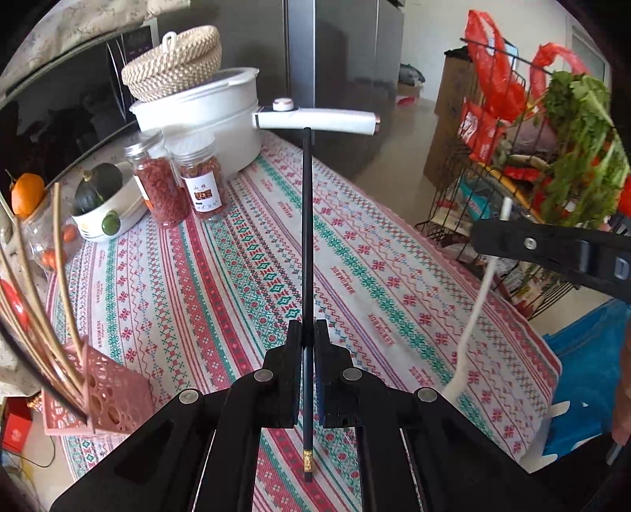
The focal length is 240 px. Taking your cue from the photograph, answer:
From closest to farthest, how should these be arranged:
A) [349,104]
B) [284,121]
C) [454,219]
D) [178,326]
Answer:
[178,326] < [284,121] < [454,219] < [349,104]

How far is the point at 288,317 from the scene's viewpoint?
0.246 metres

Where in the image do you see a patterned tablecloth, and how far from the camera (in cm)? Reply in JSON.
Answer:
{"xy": [245, 284], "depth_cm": 27.2}

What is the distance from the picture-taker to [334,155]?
2.182ft

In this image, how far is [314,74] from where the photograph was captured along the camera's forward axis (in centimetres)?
40.0

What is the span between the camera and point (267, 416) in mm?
65

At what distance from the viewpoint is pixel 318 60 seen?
1.246ft

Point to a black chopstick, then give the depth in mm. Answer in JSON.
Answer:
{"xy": [307, 221], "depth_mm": 150}

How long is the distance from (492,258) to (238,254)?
0.273 meters

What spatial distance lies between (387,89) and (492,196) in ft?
3.051

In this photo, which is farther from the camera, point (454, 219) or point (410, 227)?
point (454, 219)

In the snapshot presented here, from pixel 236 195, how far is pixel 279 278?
183mm

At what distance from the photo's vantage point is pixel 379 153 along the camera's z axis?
1116mm

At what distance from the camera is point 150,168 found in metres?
0.253

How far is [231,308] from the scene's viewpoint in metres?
0.252

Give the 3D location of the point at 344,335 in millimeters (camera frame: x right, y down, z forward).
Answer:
(36, 69, 232)

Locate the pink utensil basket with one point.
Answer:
(107,398)

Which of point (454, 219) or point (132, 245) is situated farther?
point (454, 219)

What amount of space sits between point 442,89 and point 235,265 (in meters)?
1.059

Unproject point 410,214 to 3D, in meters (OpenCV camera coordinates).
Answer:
(0.387, -0.194, 0.849)
